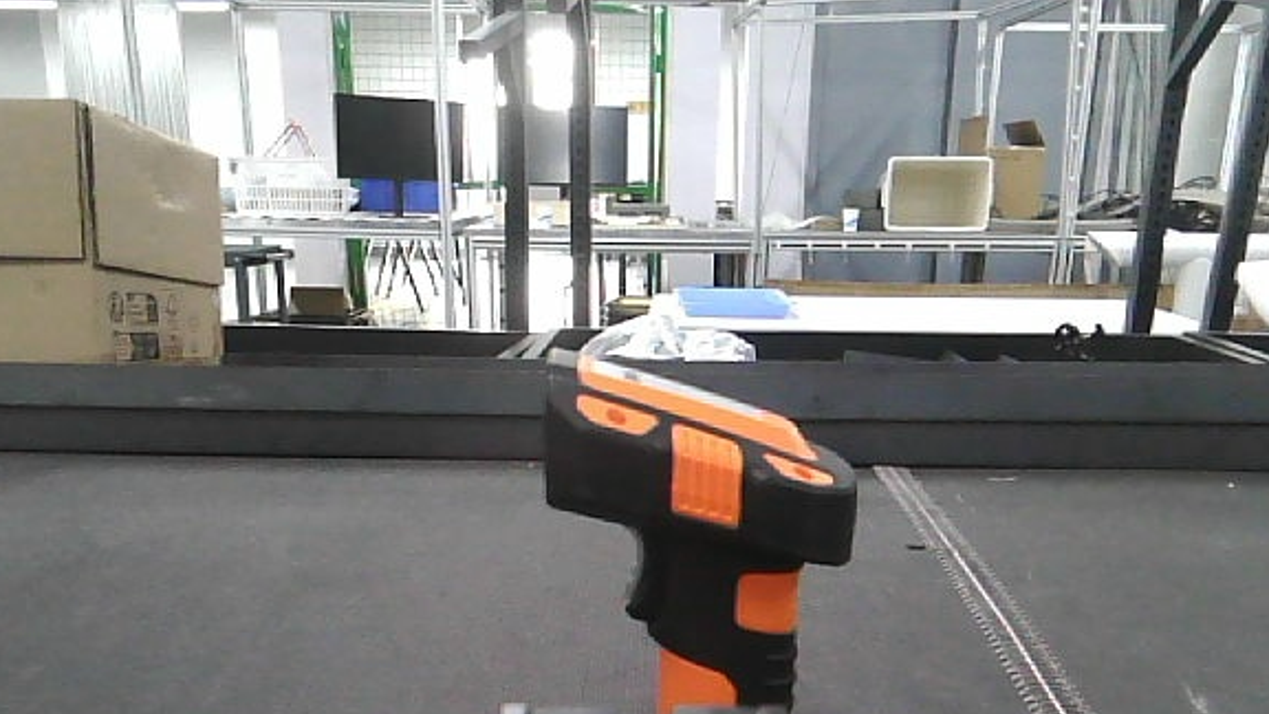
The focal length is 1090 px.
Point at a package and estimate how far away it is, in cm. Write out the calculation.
Pixel: (78, 217)
Endpoints: (80, 104), (80, 360)
Size in the image = 360 − 104 = 256 px
Actual size ≈ 21.6 cm
Distance from the camera = focal length × actual size ÷ size in the image = 1090 × 21.6 ÷ 256 = 92.0 cm
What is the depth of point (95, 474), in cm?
88.5
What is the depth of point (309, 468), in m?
0.91
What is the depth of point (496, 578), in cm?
66.8
